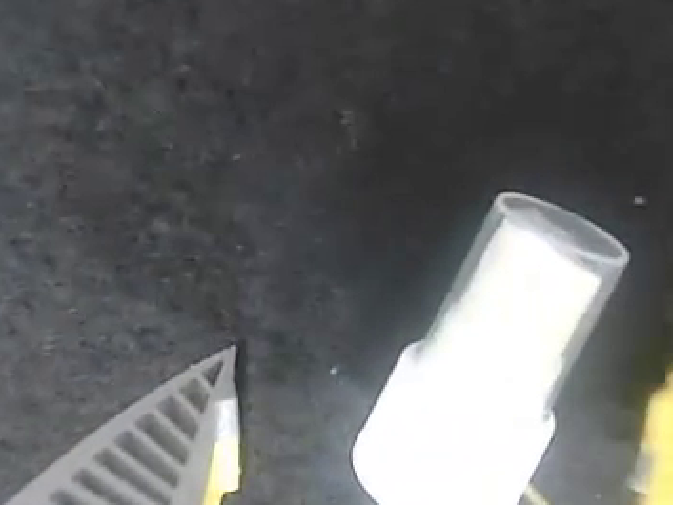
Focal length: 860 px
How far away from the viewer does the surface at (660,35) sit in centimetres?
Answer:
about 11.6 cm
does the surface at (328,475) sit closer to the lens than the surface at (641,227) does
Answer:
no
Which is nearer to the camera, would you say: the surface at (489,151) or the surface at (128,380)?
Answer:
the surface at (489,151)
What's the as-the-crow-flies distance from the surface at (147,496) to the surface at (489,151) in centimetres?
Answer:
about 6.8 cm
